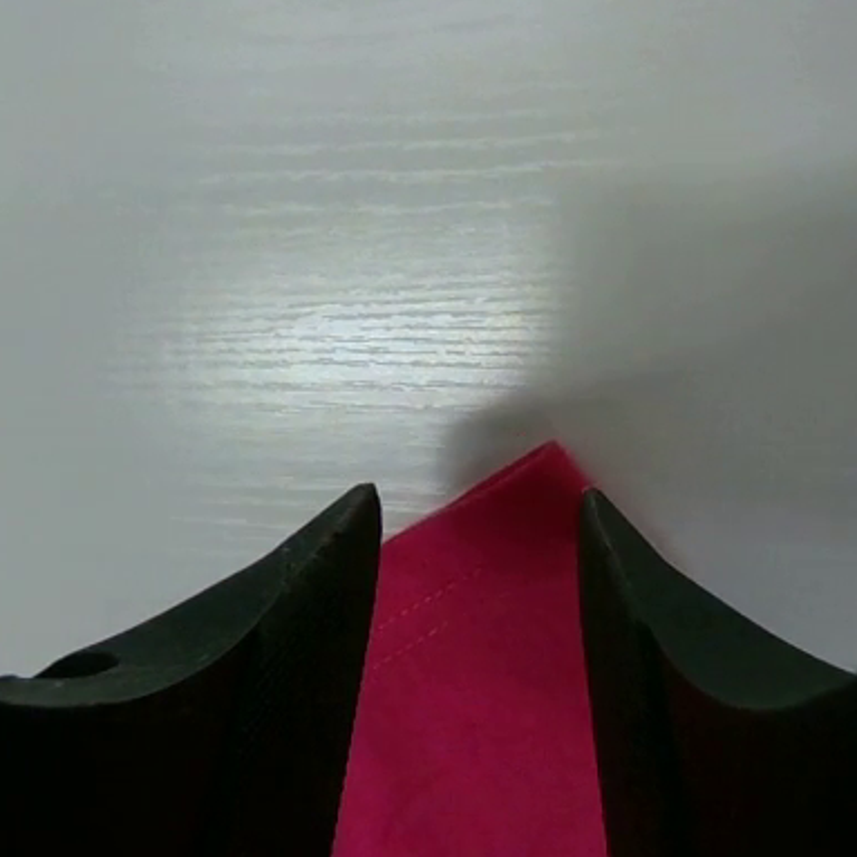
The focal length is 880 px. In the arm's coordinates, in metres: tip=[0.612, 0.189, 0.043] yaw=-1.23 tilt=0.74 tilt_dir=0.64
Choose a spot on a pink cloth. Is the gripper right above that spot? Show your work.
Pink cloth: at (473, 835)
Going straight down, the gripper lands at: (500, 483)
Gap right in the picture ≈ -0.007 m
Gap up in the picture ≈ -0.077 m
Picture right, in the arm's axes = (cos(yaw), sin(yaw)) = (cos(-1.23), sin(-1.23)) = (0.334, -0.942)
Picture up, in the arm's axes = (-sin(yaw), cos(yaw)) = (0.942, 0.334)
Move = gap right * picture right + gap up * picture up = -0.007 * (0.334, -0.942) + (-0.077) * (0.942, 0.334) = (-0.075, -0.019) m
Target = tip + move = (0.612, 0.189) + (-0.075, -0.019) = (0.537, 0.170) m
Distance to move = sqrt((-0.075)^2 + (-0.019)^2) = 0.077 m
Lined up (within 0.02 m)? 0.077 >= 0.02, so no
